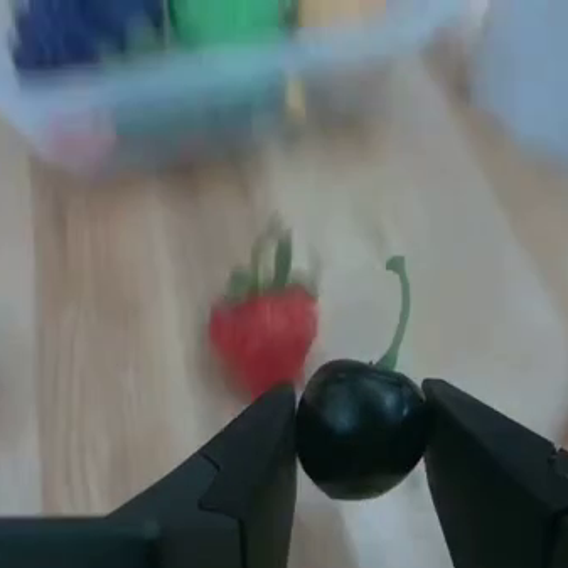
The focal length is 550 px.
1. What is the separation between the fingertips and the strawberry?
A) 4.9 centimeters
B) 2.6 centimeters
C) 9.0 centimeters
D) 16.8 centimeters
A
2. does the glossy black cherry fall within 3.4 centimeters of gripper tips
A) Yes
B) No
A
